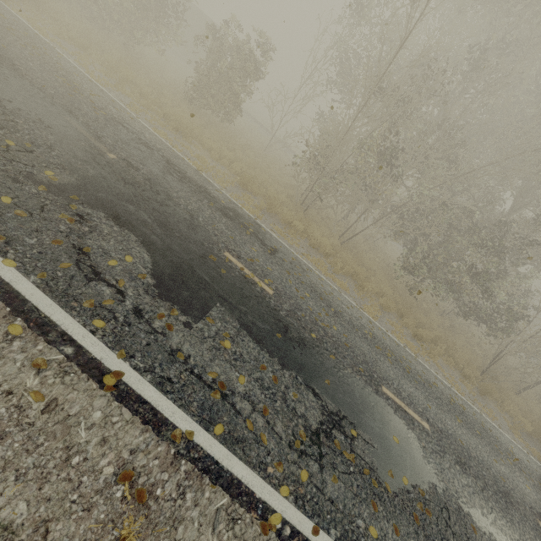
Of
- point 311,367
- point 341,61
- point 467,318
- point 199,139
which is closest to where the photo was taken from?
point 311,367

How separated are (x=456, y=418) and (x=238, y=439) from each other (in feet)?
25.3

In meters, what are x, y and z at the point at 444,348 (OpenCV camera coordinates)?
(8.29, 3.73, 12.91)

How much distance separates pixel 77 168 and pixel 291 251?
641 cm

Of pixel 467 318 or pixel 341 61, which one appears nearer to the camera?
pixel 467 318

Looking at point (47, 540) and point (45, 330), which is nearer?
point (47, 540)

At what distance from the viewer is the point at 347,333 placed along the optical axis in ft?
24.5

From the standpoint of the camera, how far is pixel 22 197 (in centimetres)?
411

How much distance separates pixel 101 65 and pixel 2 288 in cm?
1377

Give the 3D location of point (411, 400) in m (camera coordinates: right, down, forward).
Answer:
(3.63, 3.35, 6.98)

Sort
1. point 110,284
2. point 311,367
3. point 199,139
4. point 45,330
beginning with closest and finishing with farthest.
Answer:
point 45,330 → point 110,284 → point 311,367 → point 199,139

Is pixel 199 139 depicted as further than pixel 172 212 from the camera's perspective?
Yes

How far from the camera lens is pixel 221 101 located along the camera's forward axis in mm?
16375

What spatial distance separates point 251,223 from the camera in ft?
29.9

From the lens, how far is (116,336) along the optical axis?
11.5 ft

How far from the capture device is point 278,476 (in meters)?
3.52

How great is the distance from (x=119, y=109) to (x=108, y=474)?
1050cm

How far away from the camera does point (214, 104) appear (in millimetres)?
15914

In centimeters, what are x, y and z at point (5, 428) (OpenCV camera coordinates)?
(-241, 143, 246)

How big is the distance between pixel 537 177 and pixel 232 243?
13.1 m

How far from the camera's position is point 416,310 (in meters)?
15.5

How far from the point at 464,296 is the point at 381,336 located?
10.2 m
